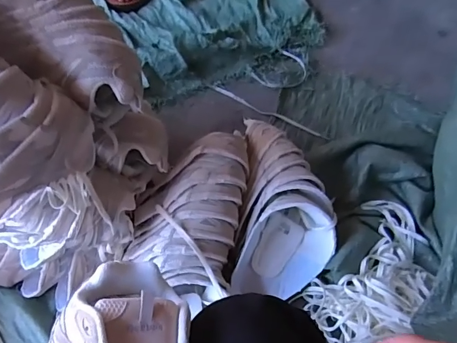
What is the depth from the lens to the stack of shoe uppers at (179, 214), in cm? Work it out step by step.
Edges: (224, 133), (191, 317)
Actual span parallel to the image plane ≈ 34.9 cm
Apparent span = √((224 - 191)² + (317 - 133)²) = 187 px
Focal length ≈ 400 px
Distance = focal length × actual span / apparent span = 400 × 34.9 / 187 = 74.7 cm
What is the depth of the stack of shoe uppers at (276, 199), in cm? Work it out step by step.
Edges: (279, 128), (263, 294)
Actual span parallel to the image plane ≈ 32.5 cm
Apparent span = √((279 - 263)² + (294 - 128)²) = 167 px
Distance = focal length × actual span / apparent span = 400 × 32.5 / 167 = 77.8 cm
